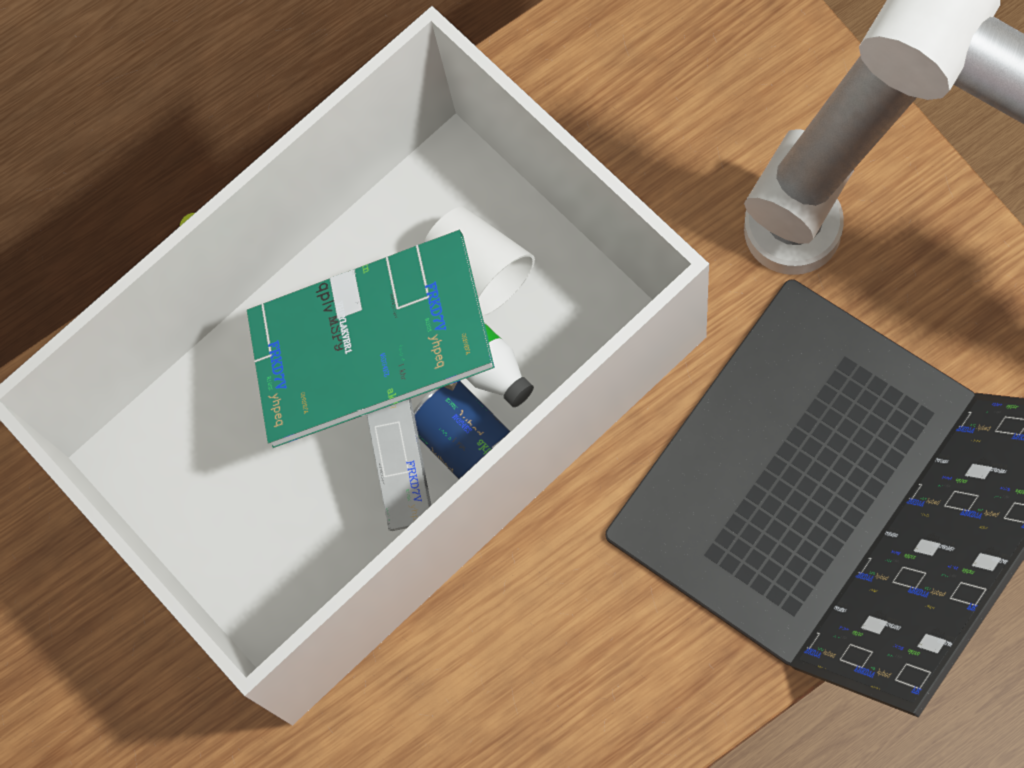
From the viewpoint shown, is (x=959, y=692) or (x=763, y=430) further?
(x=959, y=692)

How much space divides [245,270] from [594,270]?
14.93 inches

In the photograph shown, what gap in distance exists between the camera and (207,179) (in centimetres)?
274.1

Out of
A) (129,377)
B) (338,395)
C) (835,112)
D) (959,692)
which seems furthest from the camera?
(959,692)

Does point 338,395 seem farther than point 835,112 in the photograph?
Yes

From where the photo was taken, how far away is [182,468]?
200.9 cm

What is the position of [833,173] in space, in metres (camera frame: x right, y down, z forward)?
(0.307, -0.201, 1.775)

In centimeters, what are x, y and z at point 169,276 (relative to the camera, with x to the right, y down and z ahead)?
(-34.8, -10.9, 189.0)

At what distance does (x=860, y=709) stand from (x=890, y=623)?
0.88 metres

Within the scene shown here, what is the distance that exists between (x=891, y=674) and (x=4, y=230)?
1385mm

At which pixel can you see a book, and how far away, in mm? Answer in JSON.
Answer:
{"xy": [368, 339], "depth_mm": 1874}

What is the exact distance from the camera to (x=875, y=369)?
196.5 cm

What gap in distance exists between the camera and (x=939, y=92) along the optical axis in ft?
4.88

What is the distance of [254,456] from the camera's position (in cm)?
200.6

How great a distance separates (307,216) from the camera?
6.634 ft

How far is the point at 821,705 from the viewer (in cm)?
264.0

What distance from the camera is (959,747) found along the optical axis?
102.60 inches

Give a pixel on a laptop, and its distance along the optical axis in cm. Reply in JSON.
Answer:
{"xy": [838, 503], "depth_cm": 192.5}

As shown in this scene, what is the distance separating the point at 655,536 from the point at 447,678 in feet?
0.85
